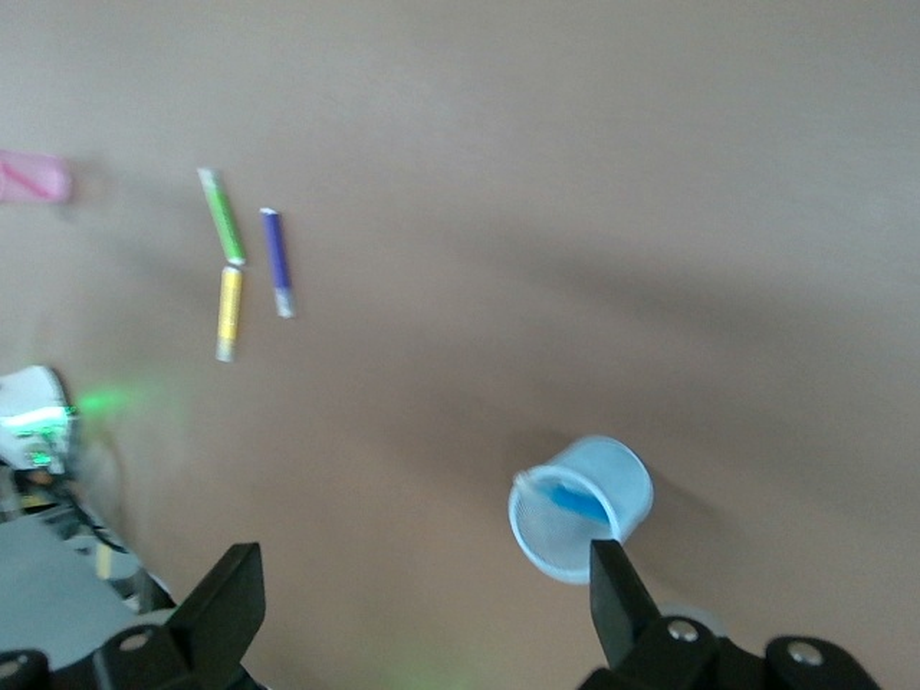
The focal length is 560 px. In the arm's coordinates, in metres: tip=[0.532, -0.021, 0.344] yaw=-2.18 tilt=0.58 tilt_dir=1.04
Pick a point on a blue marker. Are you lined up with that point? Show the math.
Blue marker: at (575, 503)
Where the gripper would land: (681, 361)
Error right in the picture ≈ -0.071 m
Error up in the picture ≈ -0.123 m
Picture right, in the arm's axes = (cos(yaw), sin(yaw)) = (cos(-2.18), sin(-2.18)) = (-0.572, -0.820)
Picture up, in the arm's axes = (-sin(yaw), cos(yaw)) = (0.820, -0.572)
Move = error right × picture right + error up × picture up = -0.071 × (-0.572, -0.820) + (-0.123) × (0.820, -0.572) = (-0.060, 0.129) m
Target = tip + move = (0.532, -0.021) + (-0.060, 0.129) = (0.472, 0.108) m
Distance to move = √((-0.060)² + 0.129²) = 0.142 m
Lined up (within 0.02 m)? 0.142 ≥ 0.02, so no
